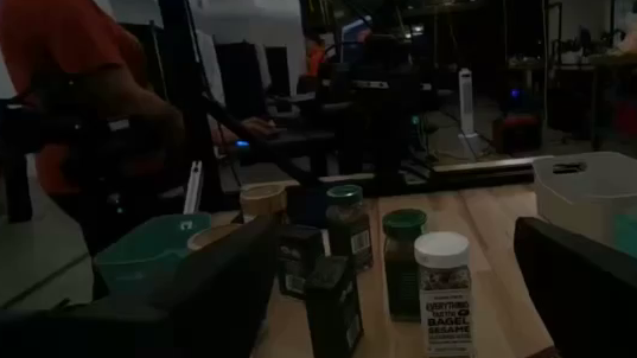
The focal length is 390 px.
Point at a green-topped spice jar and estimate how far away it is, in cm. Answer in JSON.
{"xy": [403, 222], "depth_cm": 36.8}
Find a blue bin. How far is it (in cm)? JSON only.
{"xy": [169, 232], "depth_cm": 59.8}
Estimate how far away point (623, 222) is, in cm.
43.3
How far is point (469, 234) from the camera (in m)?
0.571
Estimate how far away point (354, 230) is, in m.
0.498
